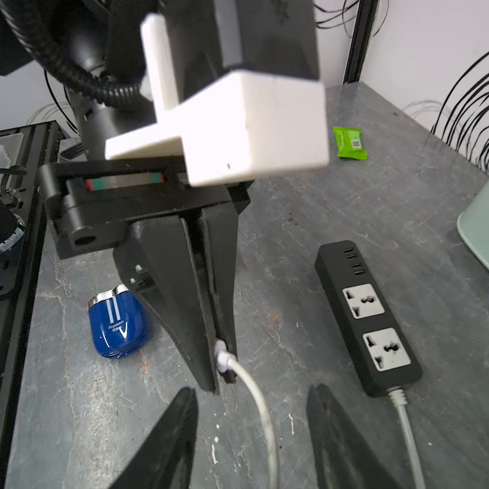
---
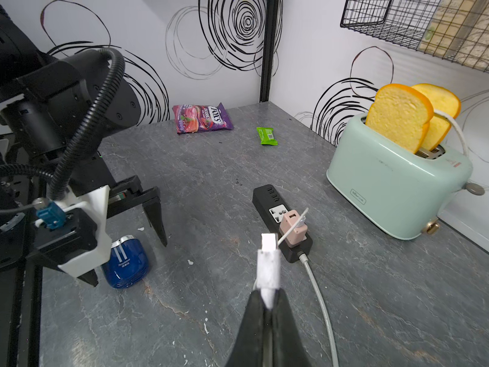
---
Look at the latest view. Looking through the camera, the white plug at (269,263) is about nine centimetres away.
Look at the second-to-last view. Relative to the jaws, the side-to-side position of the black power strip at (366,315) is twelve centimetres right.
